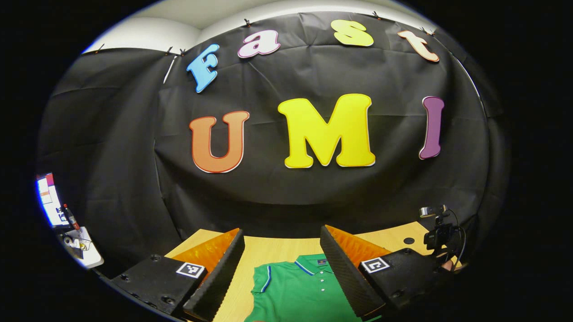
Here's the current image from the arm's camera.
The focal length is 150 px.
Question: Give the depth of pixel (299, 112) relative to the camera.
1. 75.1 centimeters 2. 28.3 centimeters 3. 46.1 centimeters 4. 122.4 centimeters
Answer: 3

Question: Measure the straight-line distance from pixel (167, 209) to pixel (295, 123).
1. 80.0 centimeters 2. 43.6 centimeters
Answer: 1

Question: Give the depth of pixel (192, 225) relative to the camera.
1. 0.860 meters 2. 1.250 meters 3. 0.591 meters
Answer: 3

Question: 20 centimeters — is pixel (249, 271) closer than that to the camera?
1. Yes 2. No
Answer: 2

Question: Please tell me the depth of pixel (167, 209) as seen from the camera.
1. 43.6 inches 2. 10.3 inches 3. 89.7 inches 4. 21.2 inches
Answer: 4

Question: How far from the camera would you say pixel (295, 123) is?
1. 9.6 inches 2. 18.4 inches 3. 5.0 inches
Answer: 2

